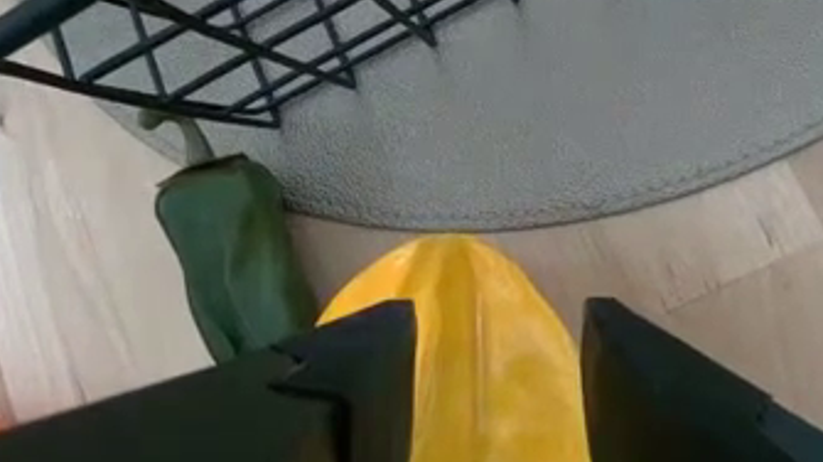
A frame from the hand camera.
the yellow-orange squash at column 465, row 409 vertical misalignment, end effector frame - 1.6 inches down
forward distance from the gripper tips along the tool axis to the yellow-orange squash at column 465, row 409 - 1.7 inches
